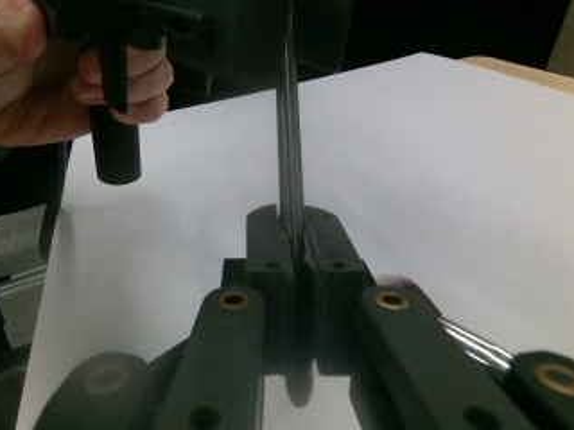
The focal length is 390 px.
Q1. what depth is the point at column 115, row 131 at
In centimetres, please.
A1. 22.2 centimetres

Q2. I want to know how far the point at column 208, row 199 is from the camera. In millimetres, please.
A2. 315 millimetres

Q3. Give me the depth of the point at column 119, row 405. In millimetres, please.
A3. 48 millimetres

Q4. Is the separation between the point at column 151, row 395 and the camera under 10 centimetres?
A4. yes

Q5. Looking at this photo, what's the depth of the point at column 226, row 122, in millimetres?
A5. 442 millimetres

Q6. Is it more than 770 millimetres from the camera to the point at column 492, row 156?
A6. no

